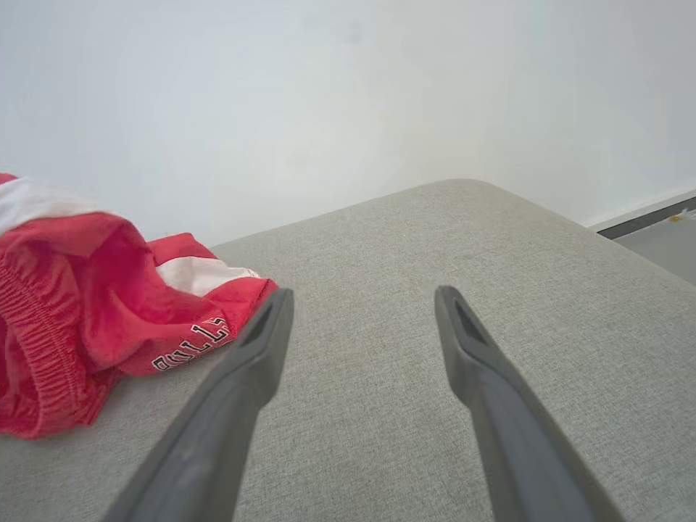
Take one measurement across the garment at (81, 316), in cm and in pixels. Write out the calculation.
Actual span ~ 13.9 cm
Edges: (65, 428), (97, 209)
Span in pixels = sqrt((97 - 65)**2 + (428 - 209)**2) = 221 px
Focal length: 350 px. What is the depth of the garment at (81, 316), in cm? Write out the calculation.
Depth = focal length * actual span / span in pixels = 350 * 13.9 / 221 = 22.0 cm
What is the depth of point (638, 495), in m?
0.157
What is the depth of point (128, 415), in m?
0.230
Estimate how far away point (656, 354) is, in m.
0.212
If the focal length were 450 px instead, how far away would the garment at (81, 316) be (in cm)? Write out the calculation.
Depth = focal length * actual span / span in pixels = 450 * 13.9 / 221 = 28.3 cm
